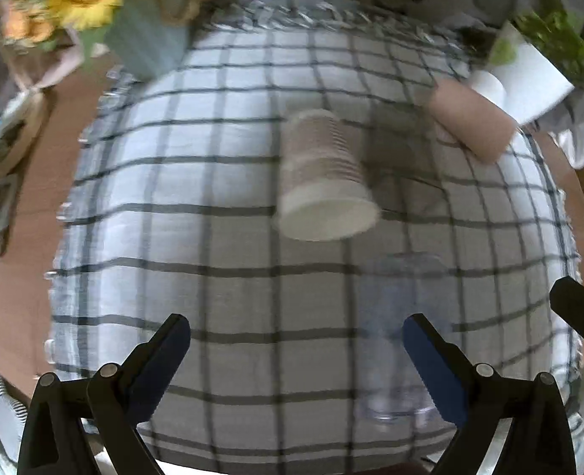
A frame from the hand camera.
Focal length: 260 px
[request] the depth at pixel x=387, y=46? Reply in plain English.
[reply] That's 31.2 centimetres.
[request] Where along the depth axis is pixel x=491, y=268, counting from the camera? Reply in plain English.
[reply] The camera is 21.7 centimetres from pixel x=491, y=268.
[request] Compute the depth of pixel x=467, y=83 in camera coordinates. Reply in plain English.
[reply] It's about 24.7 centimetres away.
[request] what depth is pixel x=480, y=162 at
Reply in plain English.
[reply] Close to 25.6 centimetres.
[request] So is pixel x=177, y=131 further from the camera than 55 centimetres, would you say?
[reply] nope
